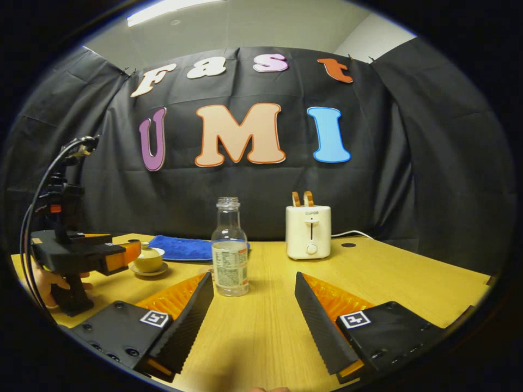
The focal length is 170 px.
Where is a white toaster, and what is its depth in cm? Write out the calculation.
Location: (308, 231)
Edges: (285, 232), (330, 232)
Size in the image = 330 − 285 = 45 px
Actual size ≈ 12.1 cm
Distance from the camera = focal length × actual size ÷ size in the image = 170 × 12.1 ÷ 45 = 45.7 cm
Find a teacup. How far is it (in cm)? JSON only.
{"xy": [148, 260], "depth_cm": 29.1}
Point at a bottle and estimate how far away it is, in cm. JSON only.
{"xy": [230, 250], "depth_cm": 25.7}
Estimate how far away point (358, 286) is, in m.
0.25
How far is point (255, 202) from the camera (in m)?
0.67
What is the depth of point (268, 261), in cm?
45.0
